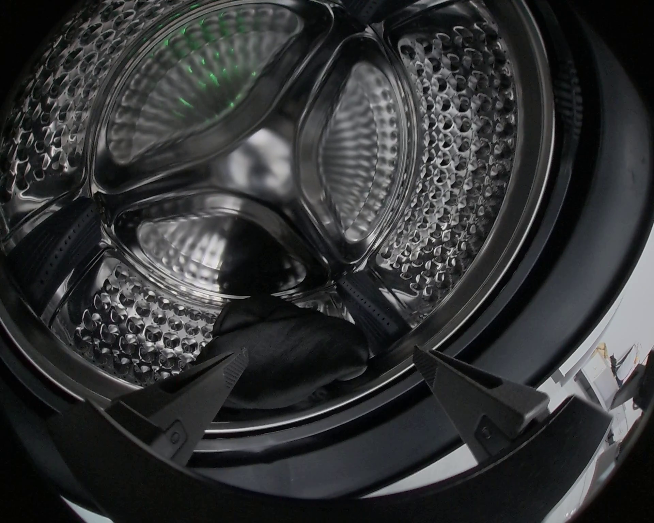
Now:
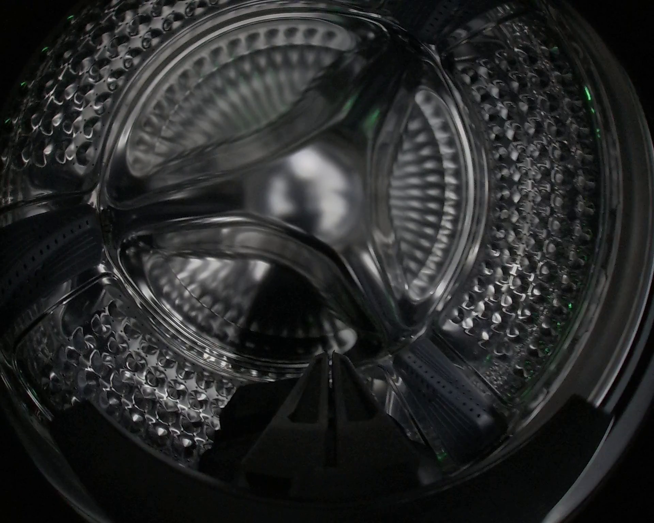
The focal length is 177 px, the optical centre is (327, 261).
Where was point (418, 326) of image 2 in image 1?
[357, 261]
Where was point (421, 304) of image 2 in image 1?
[356, 244]
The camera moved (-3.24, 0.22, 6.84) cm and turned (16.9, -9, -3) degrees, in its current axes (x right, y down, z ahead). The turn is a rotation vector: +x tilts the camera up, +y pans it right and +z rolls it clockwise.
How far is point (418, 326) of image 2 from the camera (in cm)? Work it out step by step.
Same point in image 1: (357, 261)
Lens distortion: too large to triangulate
Depth ≈ 24.3 cm
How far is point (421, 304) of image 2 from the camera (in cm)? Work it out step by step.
Same point in image 1: (356, 244)
Lens distortion: too large to triangulate
Depth ≈ 24.8 cm
